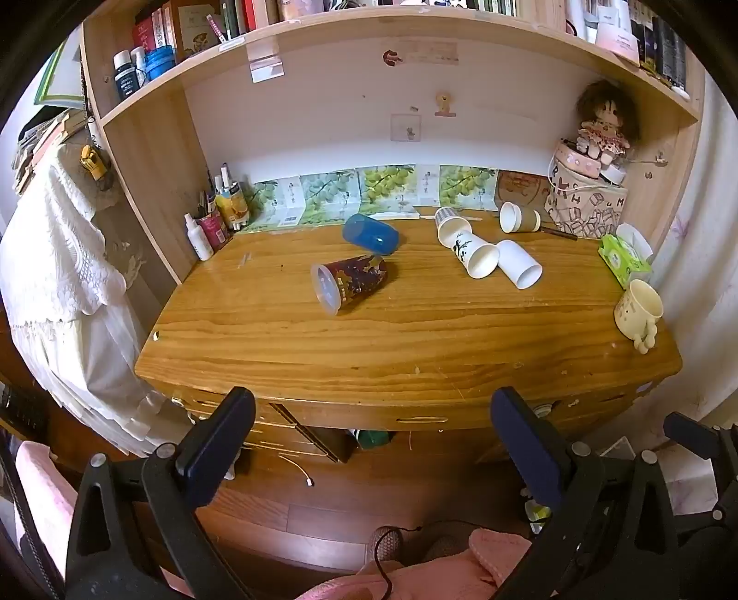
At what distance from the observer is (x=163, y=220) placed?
1.654 ft

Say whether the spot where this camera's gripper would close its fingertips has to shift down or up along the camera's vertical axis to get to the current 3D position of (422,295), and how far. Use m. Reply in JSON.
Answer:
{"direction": "up", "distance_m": 0.057}

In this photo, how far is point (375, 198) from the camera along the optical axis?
2.371 feet

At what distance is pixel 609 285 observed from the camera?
0.461 metres

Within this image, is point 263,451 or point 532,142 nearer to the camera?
point 532,142

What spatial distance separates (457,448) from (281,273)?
0.886 m

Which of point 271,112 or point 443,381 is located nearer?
point 443,381

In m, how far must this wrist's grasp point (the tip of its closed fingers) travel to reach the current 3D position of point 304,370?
0.304

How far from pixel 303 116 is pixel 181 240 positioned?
42.4 centimetres

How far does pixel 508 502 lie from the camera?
0.780 metres

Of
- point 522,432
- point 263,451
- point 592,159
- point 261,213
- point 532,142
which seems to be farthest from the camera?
point 263,451

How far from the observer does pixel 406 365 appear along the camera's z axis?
40.3 cm

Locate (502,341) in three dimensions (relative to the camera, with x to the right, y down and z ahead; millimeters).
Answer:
(208, 53, 410)

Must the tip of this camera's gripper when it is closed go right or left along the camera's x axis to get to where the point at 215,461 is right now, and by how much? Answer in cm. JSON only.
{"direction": "left", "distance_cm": 5.0}

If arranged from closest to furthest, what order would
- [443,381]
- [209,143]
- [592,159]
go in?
[443,381], [592,159], [209,143]

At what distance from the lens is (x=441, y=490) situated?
33.71 inches

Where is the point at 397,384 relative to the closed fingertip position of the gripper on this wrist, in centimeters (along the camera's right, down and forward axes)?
(3.9, 7.1, 25.5)

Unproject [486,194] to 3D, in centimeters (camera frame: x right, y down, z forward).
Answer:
(31.3, -30.6, 67.6)

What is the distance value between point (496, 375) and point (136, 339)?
2.538ft

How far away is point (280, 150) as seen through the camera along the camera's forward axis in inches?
24.45

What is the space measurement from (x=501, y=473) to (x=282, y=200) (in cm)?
120.1

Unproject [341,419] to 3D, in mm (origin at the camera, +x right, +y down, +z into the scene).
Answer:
(-47, 183, 441)

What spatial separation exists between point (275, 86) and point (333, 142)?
215mm

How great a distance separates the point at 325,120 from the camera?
562mm

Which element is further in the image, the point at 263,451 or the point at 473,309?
the point at 263,451

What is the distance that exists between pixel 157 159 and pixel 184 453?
2.266ft

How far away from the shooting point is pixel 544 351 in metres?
0.388
